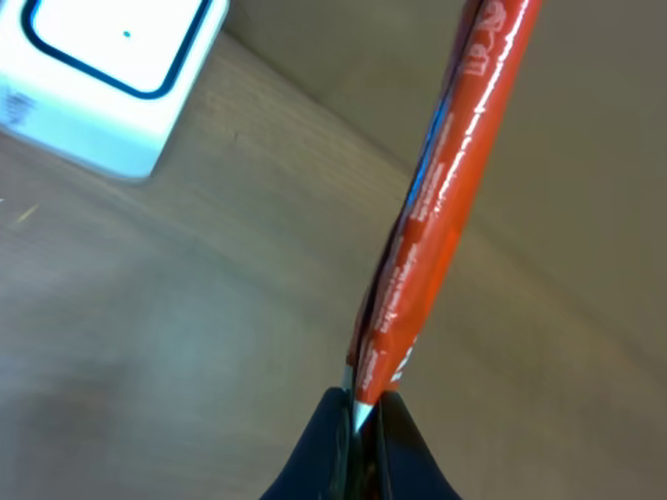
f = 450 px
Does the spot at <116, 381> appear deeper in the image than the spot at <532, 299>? No.
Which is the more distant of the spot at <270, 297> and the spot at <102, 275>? The spot at <270, 297>.
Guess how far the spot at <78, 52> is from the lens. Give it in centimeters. 23.0cm.
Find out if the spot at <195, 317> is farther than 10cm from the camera Yes.
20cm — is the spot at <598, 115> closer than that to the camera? No.
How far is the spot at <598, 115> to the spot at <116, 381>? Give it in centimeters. 34.2cm.
